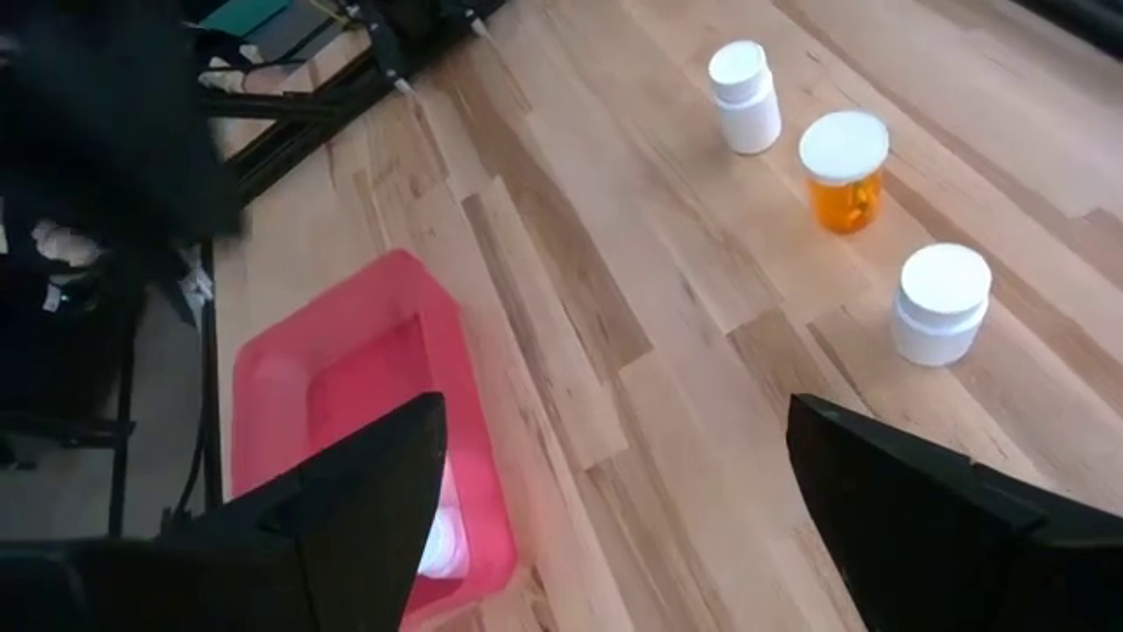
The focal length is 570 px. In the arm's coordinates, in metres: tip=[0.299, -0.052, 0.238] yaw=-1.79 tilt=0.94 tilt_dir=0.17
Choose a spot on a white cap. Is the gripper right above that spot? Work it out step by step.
White cap: at (844, 143)
Where the gripper would land: (803, 545)
Error right in the picture: about 0.066 m
Error up in the picture: about 0.196 m
Picture right, in the arm's axes = (cos(yaw), sin(yaw)) = (cos(-1.79), sin(-1.79)) = (-0.217, -0.976)
Picture up, in the arm's axes = (-sin(yaw), cos(yaw)) = (0.976, -0.217)
Move = error right * picture right + error up * picture up = 0.066 * (-0.217, -0.976) + 0.196 * (0.976, -0.217) = (0.177, -0.107) m
Target = tip + move = (0.299, -0.052) + (0.177, -0.107) = (0.476, -0.159) m
Distance to move = sqrt(0.177^2 + (-0.107)^2) = 0.207 m
Lined up (within 0.02 m)? 0.207 >= 0.02, so no
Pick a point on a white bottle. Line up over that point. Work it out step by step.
White bottle: at (743, 86)
Where the gripper would land: (803, 545)
Error right in the picture: about 0.020 m (as if seen from straight overhead; perspective puts the point's pixel left of the landing spot)
Error up in the picture: about 0.261 m
Picture right, in the arm's axes = (cos(yaw), sin(yaw)) = (cos(-1.79), sin(-1.79)) = (-0.217, -0.976)
Picture up, in the arm's axes = (-sin(yaw), cos(yaw)) = (0.976, -0.217)
Move = error right * picture right + error up * picture up = 0.020 * (-0.217, -0.976) + 0.261 * (0.976, -0.217) = (0.250, -0.076) m
Target = tip + move = (0.299, -0.052) + (0.250, -0.076) = (0.549, -0.128) m
Distance to move = sqrt(0.250^2 + (-0.076)^2) = 0.261 m
Lined up before moving (within 0.02 m)? 0.261 >= 0.02, so no
